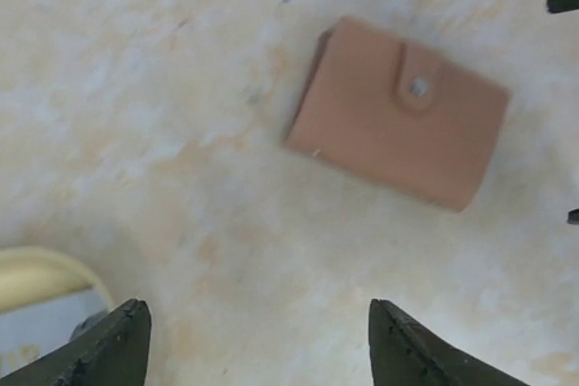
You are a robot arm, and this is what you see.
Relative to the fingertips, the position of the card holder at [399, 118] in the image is higher.
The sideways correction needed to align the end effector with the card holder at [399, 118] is 74mm right.
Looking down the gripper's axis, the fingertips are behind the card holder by 155mm.
